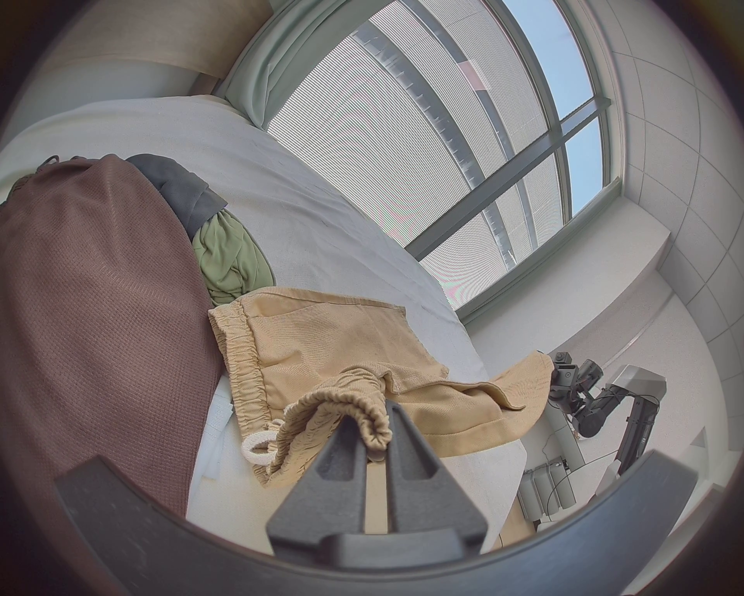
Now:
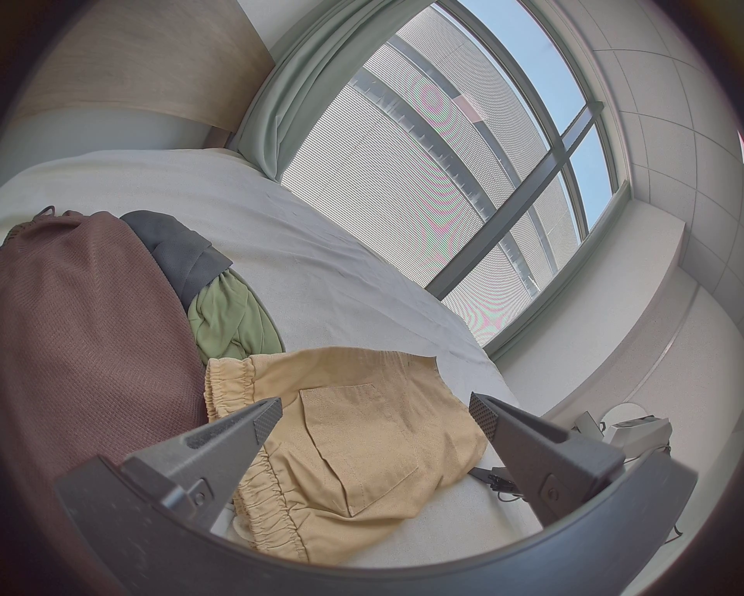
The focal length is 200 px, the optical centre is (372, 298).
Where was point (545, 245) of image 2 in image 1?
[526, 221]
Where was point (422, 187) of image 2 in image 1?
[412, 148]
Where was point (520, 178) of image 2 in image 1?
[514, 152]
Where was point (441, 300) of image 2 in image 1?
[418, 261]
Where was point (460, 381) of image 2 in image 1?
[429, 333]
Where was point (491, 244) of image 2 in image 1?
[475, 212]
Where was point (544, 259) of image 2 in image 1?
[526, 235]
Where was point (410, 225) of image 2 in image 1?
[396, 184]
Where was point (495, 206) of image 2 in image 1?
[485, 176]
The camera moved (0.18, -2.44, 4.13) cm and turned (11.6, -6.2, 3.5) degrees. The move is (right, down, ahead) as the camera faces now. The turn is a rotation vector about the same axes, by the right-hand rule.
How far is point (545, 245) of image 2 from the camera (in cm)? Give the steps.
Match in image 1: (526, 221)
Lens distortion: too large to triangulate
Depth ≈ 137.7 cm
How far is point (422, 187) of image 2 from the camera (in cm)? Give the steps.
Match in image 1: (412, 148)
Lens distortion: too large to triangulate
Depth ≈ 111.0 cm
